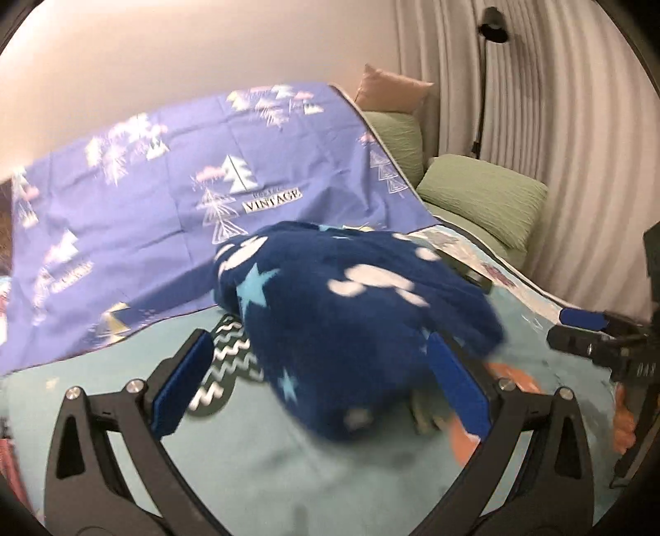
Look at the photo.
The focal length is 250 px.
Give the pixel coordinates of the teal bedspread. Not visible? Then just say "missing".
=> (289, 474)
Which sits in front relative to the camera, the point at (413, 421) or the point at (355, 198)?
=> point at (413, 421)
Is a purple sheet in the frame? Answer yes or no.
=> Yes
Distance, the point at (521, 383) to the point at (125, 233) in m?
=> 0.816
